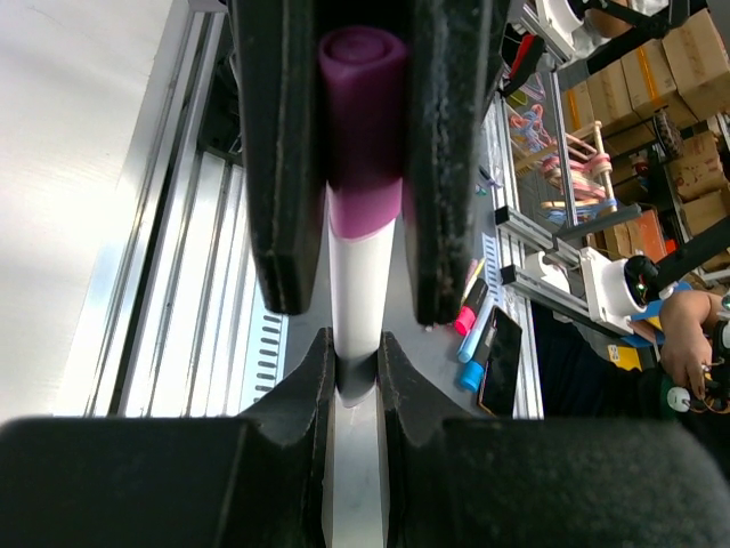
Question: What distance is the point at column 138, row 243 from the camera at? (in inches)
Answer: 14.6 inches

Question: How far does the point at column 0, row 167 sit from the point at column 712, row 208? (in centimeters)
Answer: 403.0 centimeters

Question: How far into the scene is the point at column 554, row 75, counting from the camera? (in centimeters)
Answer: 217.7 centimeters

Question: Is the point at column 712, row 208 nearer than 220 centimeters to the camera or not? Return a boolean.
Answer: false

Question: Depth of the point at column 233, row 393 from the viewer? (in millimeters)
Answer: 383 millimeters

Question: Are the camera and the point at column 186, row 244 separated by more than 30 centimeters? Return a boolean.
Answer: true

